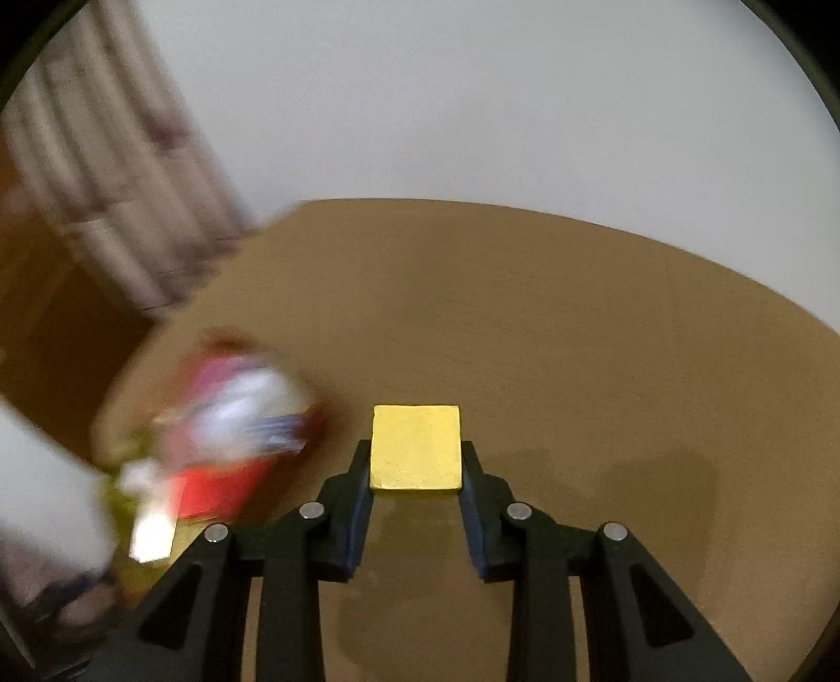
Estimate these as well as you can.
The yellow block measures 1.1 inches across.
